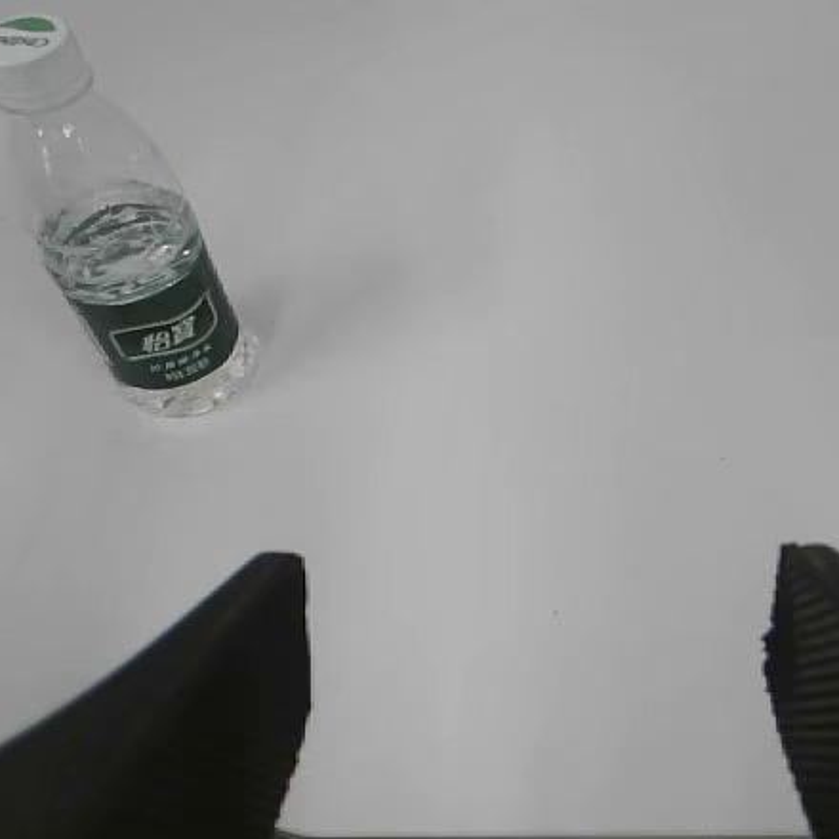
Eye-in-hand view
Prompt: If the gripper sweeps from the far right of the camera view to the far left, does it pass the bottle at (115, 224) before or after passing its current position?
Response: After

Prompt: Should a centred tool travel towards or away from the right side of the frame to grab the bottle at (115, 224)?
Response: Away from

Prompt: Suppose a haze effect is added that grows stronger toward the bottom of the picture; which of the bottle at (115, 224) or the white cap at (35, 67) looks hazier?
Response: The bottle

Prompt: If you slide a sheet of paper down over the printed photo from its top edge, which of the bottle at (115, 224) or the white cap at (35, 67) gets hidden first?
Response: The white cap

